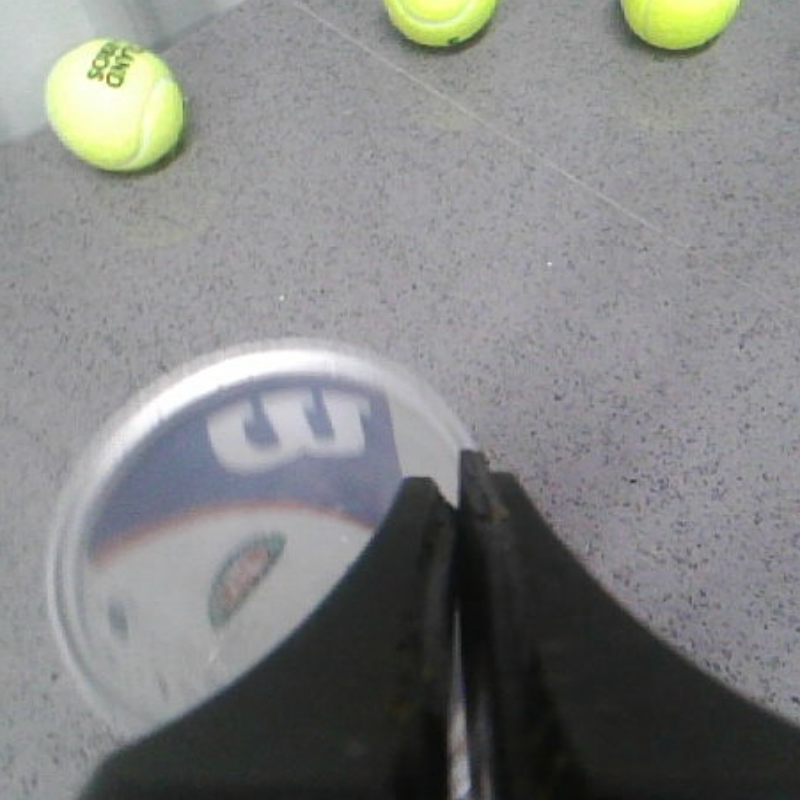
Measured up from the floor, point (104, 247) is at 0.000 m.
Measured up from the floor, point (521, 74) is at 0.000 m.
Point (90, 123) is 0.051 m above the floor.
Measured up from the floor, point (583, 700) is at 0.279 m.
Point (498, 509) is 0.248 m above the floor.
